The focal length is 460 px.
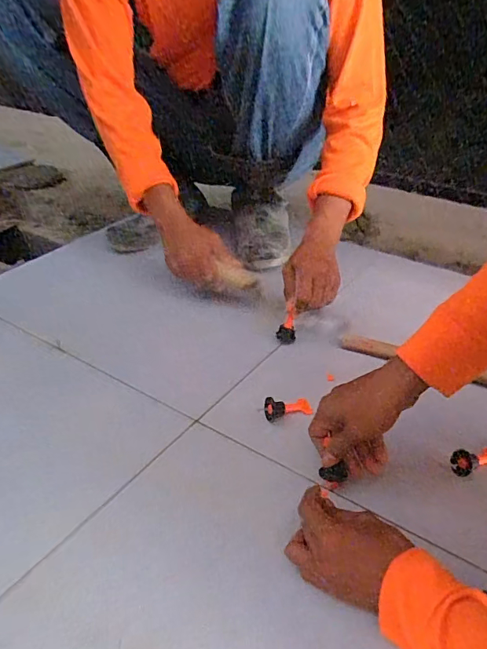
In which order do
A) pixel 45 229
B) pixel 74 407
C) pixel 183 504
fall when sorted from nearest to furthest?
pixel 183 504, pixel 74 407, pixel 45 229

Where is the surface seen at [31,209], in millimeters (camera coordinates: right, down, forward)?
(-583, -294, 1433)

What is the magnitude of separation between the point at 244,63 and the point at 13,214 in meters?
0.905

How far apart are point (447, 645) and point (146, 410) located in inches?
18.56

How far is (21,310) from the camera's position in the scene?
879mm

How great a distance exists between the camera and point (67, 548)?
46.3cm

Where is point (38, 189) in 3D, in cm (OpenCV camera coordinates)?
(-56.1, -34.7, 143.7)

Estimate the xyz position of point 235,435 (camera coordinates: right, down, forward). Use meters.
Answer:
(-0.008, 0.152, 0.583)

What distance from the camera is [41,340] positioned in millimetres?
800

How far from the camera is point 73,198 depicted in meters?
1.440

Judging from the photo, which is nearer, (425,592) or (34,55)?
(425,592)

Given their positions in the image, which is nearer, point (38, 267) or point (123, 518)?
point (123, 518)

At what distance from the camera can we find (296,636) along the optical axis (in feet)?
1.243

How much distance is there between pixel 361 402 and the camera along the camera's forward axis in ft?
1.503

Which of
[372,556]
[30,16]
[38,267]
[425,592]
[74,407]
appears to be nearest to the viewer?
[425,592]

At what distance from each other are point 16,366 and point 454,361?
0.627 meters

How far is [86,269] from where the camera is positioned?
958mm

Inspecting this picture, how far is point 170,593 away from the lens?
0.421 metres

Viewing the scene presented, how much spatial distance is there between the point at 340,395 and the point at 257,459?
148 mm

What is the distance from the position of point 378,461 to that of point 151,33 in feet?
2.652

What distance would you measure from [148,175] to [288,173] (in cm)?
29.0

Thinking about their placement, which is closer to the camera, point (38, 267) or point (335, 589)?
point (335, 589)

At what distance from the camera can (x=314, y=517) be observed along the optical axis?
42.7 cm
